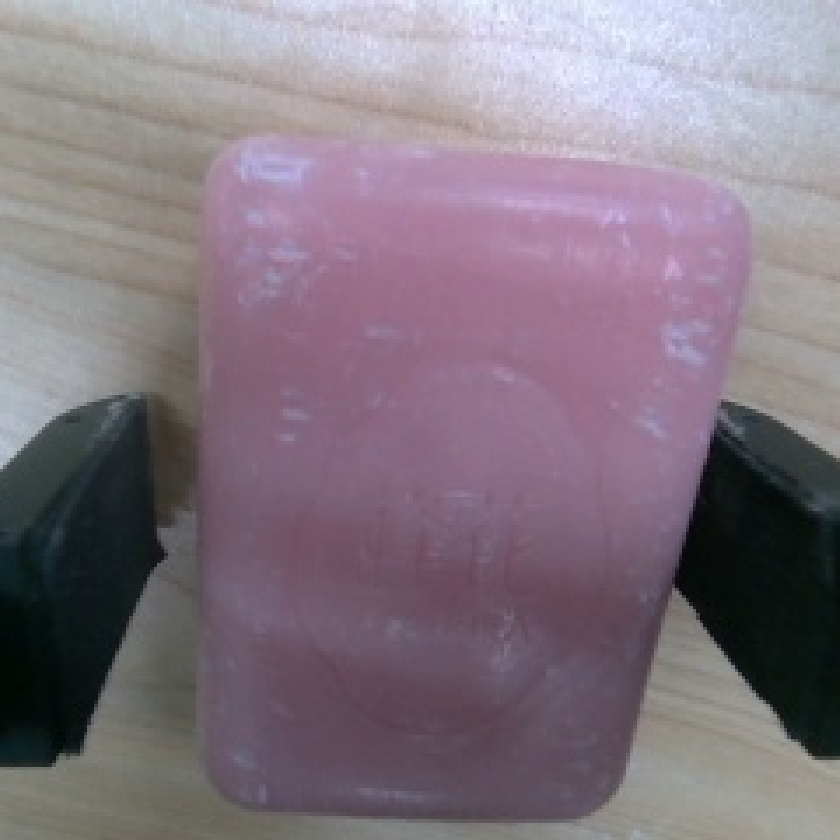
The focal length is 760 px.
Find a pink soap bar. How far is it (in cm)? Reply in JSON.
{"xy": [470, 306], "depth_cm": 5.8}
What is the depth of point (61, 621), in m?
0.066
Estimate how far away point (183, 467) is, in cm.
9.7
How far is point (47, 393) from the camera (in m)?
0.096
